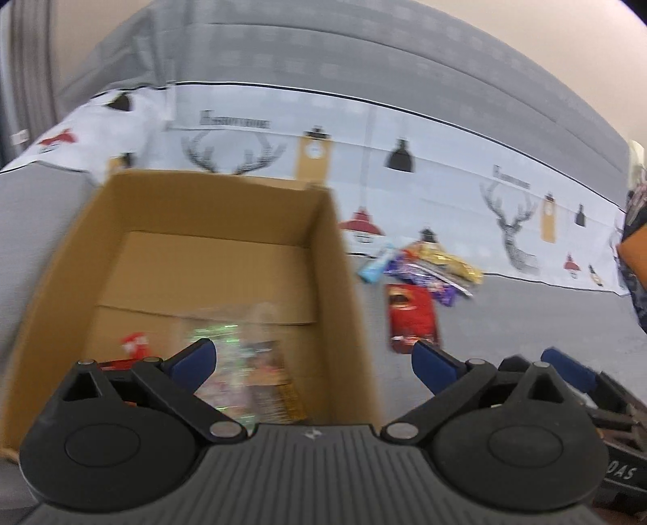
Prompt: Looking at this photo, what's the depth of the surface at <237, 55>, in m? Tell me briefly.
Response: About 0.437 m from the camera.

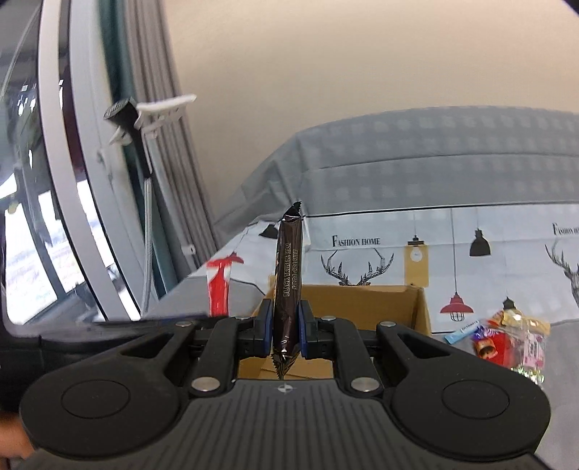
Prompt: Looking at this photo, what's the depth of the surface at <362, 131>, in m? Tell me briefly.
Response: About 0.649 m from the camera.

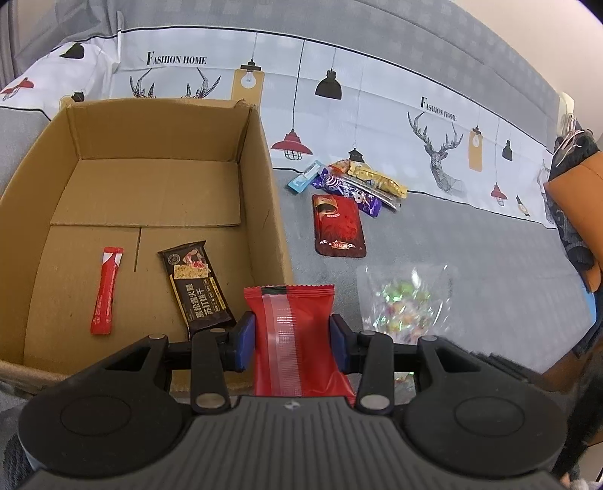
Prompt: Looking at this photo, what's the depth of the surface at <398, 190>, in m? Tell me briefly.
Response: About 0.495 m from the camera.

